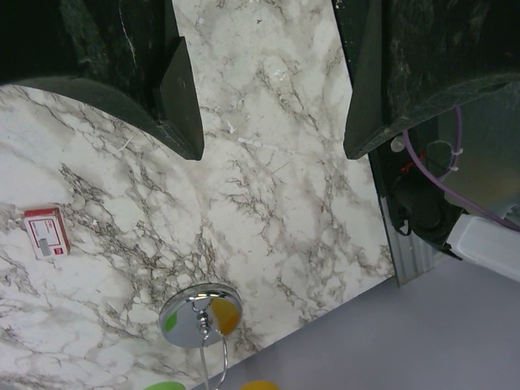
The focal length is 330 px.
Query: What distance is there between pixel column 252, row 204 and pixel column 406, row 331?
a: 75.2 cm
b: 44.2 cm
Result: b
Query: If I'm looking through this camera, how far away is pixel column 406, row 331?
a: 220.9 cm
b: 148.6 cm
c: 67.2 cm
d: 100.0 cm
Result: c
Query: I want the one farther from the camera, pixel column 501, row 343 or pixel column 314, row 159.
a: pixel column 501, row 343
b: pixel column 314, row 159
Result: a
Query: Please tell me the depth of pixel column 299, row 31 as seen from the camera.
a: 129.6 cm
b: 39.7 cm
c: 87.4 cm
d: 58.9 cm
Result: b
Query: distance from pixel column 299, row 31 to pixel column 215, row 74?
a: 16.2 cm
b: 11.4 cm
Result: b
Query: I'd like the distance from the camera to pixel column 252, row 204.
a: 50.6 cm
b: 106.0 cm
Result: a
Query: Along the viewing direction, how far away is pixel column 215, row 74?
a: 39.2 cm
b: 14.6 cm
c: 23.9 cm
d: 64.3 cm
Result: a
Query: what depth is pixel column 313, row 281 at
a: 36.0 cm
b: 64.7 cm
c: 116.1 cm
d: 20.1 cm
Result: b
